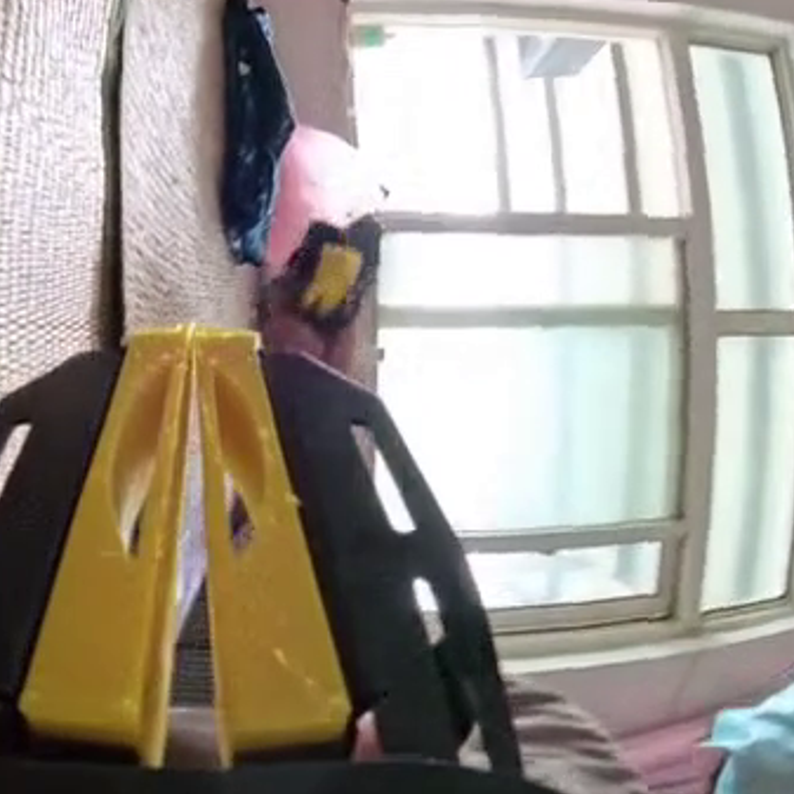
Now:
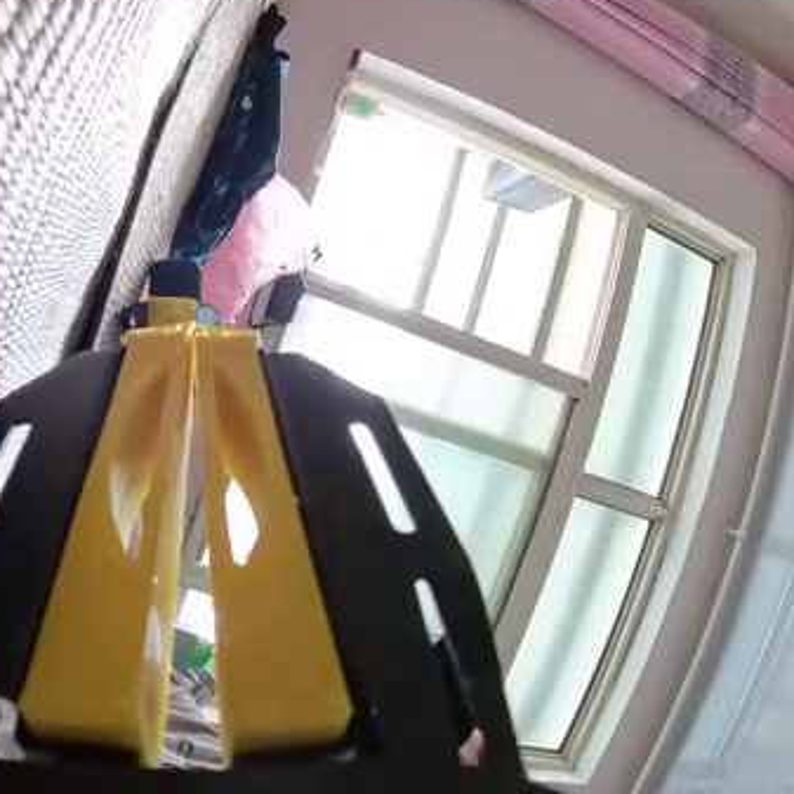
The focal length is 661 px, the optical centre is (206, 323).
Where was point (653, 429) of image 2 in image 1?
[773, 243]
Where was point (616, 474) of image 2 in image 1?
[751, 301]
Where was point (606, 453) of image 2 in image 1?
[734, 283]
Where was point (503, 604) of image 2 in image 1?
[682, 466]
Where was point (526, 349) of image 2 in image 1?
[623, 208]
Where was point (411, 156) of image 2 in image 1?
[441, 64]
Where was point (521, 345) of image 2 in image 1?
[617, 206]
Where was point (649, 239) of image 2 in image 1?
[695, 55]
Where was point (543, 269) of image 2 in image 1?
[609, 125]
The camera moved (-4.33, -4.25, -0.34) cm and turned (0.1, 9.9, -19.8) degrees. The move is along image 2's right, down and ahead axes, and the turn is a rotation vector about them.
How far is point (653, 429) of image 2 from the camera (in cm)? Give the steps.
Match in image 1: (773, 243)
Lens distortion: too large to triangulate
Depth by eye: about 219.6 cm
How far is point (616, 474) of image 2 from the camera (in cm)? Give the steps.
Match in image 1: (751, 301)
Lens distortion: too large to triangulate
Depth by eye: about 217.9 cm
